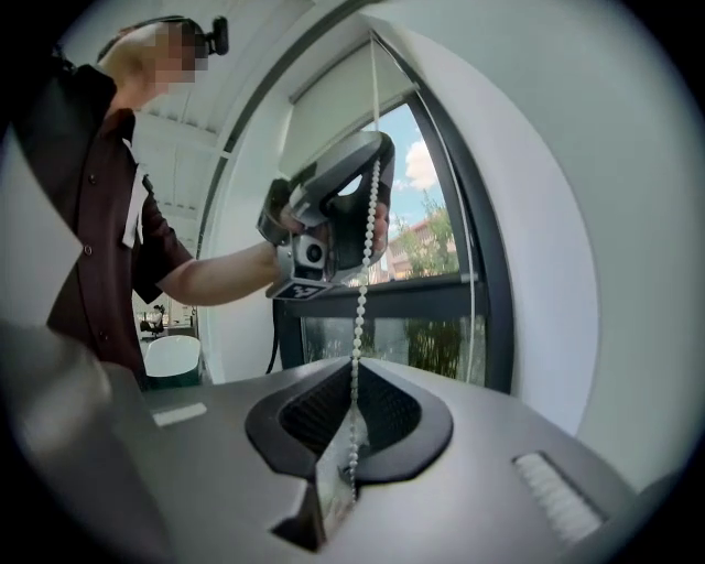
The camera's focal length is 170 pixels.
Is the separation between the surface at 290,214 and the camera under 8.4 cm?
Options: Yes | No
No
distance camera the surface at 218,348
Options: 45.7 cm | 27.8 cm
45.7 cm
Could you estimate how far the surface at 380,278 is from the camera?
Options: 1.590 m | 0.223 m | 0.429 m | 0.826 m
0.429 m
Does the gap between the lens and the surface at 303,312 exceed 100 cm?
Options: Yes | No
No
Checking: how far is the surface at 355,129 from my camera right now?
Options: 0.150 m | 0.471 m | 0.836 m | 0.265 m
0.471 m
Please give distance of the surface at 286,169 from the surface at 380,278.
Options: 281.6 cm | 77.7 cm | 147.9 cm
77.7 cm
